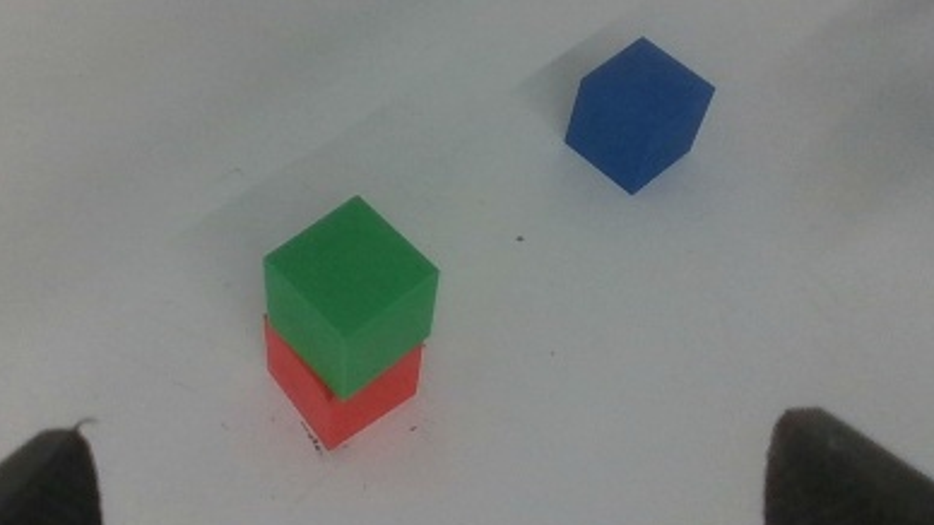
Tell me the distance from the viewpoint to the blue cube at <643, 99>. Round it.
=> about 22 inches
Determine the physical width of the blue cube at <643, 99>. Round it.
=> about 3 inches
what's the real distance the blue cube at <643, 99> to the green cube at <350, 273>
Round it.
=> about 8 inches
